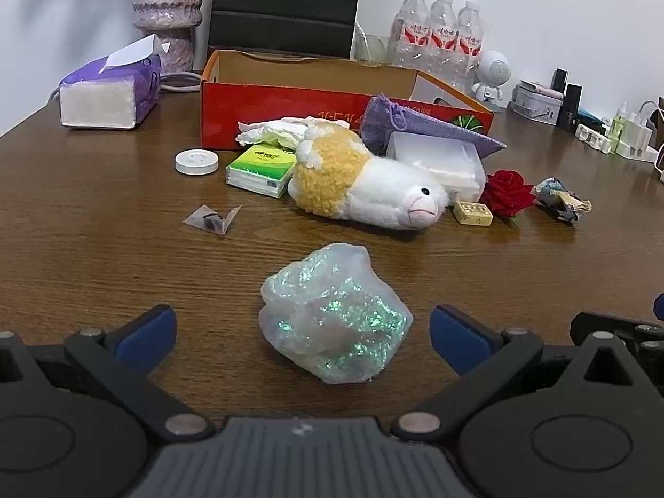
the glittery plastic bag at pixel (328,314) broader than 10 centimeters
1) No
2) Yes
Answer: 1)
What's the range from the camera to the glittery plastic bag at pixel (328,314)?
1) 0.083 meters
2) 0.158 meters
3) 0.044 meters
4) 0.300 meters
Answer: 2)
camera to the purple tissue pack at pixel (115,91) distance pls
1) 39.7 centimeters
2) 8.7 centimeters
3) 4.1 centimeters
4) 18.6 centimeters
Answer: 1)
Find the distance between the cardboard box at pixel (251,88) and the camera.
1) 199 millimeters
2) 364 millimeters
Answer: 2)
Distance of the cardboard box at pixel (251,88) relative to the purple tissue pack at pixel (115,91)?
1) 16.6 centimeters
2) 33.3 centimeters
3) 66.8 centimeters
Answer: 1)
